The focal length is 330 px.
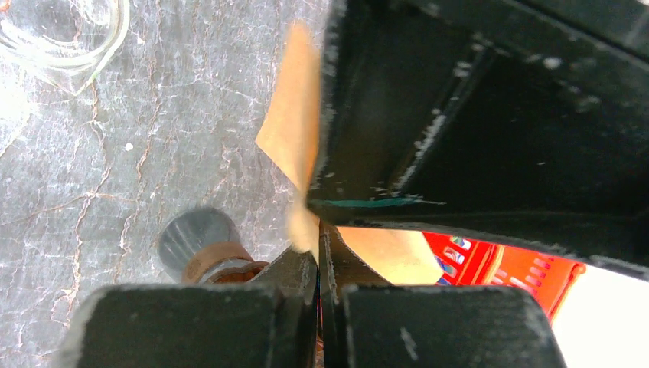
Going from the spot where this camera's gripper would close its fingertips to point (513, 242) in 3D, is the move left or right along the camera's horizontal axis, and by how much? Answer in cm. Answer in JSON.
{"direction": "right", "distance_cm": 4.6}

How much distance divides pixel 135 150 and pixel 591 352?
65.0cm

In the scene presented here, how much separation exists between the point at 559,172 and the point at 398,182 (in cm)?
3.4

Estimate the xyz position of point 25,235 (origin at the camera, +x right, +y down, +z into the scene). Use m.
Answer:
(-0.266, 0.046, 0.292)

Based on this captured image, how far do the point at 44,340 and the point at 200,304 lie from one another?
1.387 ft

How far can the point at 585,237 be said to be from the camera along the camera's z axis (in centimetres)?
6.7

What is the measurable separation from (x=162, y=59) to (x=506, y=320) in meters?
0.352

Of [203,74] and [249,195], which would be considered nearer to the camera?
[203,74]

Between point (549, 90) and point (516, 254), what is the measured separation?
0.591 metres

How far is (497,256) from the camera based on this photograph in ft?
0.983

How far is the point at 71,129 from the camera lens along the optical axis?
0.944ft

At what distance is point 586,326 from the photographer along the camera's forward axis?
48.2cm

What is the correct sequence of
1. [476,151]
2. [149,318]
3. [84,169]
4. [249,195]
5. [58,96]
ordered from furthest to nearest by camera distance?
1. [249,195]
2. [84,169]
3. [58,96]
4. [476,151]
5. [149,318]

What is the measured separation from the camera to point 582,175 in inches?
2.41

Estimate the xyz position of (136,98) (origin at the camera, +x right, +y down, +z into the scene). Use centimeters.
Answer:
(-17.6, -8.1, 30.8)

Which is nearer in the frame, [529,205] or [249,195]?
[529,205]

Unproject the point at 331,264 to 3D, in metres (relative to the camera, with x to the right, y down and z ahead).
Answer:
(0.002, 0.022, 0.090)

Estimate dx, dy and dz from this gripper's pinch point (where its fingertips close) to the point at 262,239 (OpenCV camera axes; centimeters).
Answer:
(-7.9, 5.6, 29.3)

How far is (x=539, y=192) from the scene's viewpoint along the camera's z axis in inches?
2.70

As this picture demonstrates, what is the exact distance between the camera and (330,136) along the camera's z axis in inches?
3.18

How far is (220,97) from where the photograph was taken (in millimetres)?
353

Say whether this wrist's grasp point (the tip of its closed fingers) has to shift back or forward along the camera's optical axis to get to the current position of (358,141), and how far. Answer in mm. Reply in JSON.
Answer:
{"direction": "back", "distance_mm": 70}

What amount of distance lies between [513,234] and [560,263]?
55.5 centimetres

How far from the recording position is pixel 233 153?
0.381m

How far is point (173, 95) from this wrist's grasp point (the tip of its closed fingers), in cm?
25.2

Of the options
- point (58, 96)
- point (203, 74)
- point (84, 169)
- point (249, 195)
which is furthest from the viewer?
point (249, 195)

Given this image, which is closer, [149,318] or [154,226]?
[149,318]
